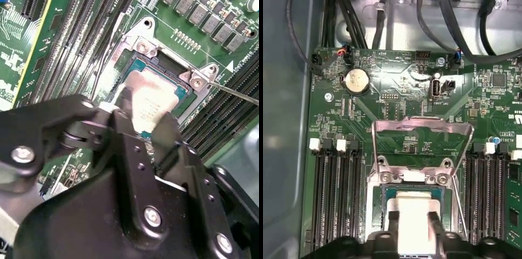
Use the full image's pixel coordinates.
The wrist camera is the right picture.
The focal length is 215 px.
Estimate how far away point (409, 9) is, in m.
0.202
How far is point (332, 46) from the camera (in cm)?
19.7
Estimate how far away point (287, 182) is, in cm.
15.5
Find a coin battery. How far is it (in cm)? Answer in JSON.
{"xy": [356, 81], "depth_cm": 17.7}
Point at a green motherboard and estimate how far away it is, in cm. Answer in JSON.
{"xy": [408, 81], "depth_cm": 18.4}
